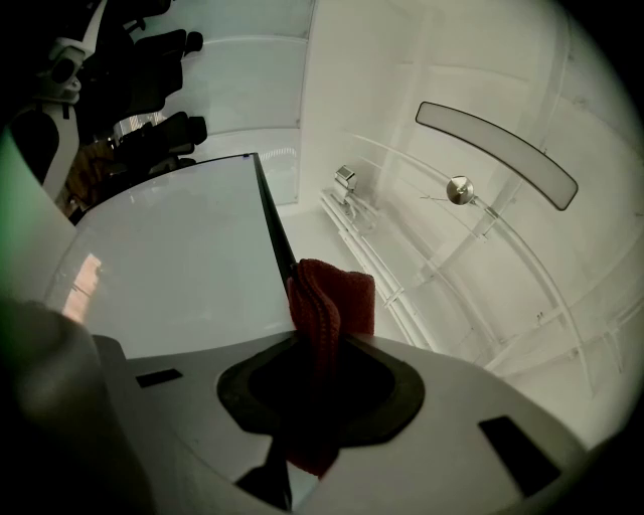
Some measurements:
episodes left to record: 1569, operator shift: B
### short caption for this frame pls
Wrist view of a gripper with a red cloth

### Looking at this photo, what's the depth of the cloth located at column 329, row 302, in centimetres? Answer in JSON.
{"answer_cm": 9.8}

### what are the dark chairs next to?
a white tabletop

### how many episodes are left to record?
1569 episodes

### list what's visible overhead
long light panel, round fixture, white pipes

### Which of the point at column 197, row 216 or the point at column 276, row 271 is the shorter distance from the camera? Answer in JSON.
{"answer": "point at column 276, row 271"}

